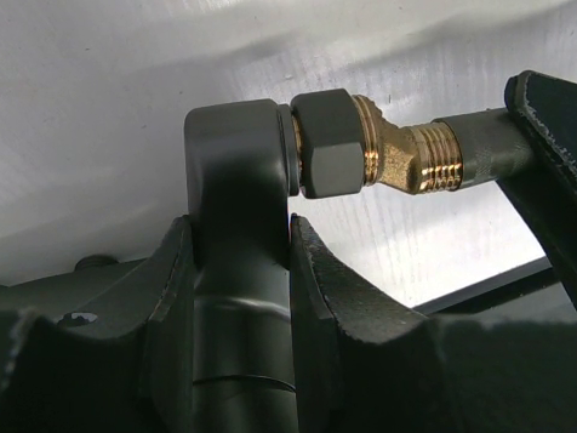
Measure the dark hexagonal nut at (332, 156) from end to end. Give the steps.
Actual size ~ 2.7 cm
Edges: (323, 92), (338, 194)
Apparent size = sqrt((338 - 323)**2 + (194 - 92)**2) = 103 px
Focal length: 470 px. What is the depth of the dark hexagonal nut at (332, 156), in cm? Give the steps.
Distance = focal length * actual size / apparent size = 470 * 2.7 / 103 = 12.3 cm
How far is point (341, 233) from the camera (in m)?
0.218
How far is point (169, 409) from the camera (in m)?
0.075
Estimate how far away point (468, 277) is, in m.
0.281
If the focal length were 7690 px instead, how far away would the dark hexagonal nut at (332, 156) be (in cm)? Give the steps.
Distance = focal length * actual size / apparent size = 7690 * 2.7 / 103 = 201.6 cm
